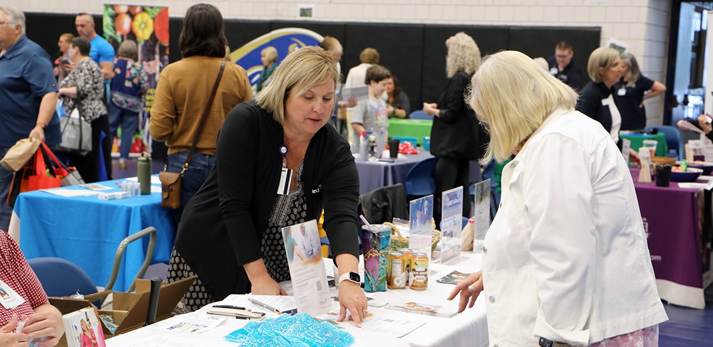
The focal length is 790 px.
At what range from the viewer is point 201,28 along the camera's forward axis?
12.5 feet

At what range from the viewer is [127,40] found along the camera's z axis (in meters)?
8.68

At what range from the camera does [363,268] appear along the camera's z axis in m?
2.57

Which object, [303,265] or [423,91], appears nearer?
[303,265]

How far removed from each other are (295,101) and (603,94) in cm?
372

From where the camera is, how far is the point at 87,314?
1.56m

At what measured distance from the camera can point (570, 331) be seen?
1.63m

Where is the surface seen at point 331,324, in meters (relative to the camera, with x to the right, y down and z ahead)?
(-0.07, 0.40, 2.08)

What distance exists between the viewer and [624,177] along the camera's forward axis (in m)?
1.68

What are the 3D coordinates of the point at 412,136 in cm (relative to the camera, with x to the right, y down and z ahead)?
(60, -40, 834)

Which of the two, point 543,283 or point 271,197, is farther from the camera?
point 271,197

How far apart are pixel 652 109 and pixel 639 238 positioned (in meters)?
8.57

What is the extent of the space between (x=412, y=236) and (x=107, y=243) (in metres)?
1.95

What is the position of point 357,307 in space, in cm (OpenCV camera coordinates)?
(0, 36, 211)

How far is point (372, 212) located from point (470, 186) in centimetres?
276

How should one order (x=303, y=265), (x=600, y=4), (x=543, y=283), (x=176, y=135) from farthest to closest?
(x=600, y=4) > (x=176, y=135) > (x=303, y=265) > (x=543, y=283)

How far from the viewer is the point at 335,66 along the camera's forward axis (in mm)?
2314

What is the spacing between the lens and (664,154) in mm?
7426

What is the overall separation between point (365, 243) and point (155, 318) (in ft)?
2.20

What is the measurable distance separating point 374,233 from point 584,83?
23.3 ft

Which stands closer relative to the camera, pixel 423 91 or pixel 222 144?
pixel 222 144

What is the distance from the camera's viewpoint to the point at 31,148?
438 cm

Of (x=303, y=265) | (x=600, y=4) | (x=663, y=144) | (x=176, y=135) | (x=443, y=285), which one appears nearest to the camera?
(x=303, y=265)
